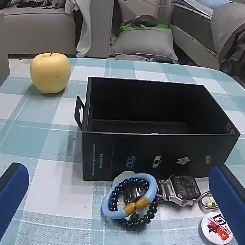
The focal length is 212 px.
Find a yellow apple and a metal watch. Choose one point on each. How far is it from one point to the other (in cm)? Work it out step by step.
Yellow apple: at (50, 72), depth ≈ 33.5 cm
Metal watch: at (181, 191), depth ≈ 20.7 cm
Difference in the image plane ≈ 23.2 cm
Depth difference = 33.5 - 20.7 = 12.8 cm
Total distance = √(difference in the image plane² + depth difference²) = √(23.2² + 12.8²) = 26.5 cm
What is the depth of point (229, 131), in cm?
22.6
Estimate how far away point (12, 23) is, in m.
1.198
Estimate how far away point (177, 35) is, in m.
1.594
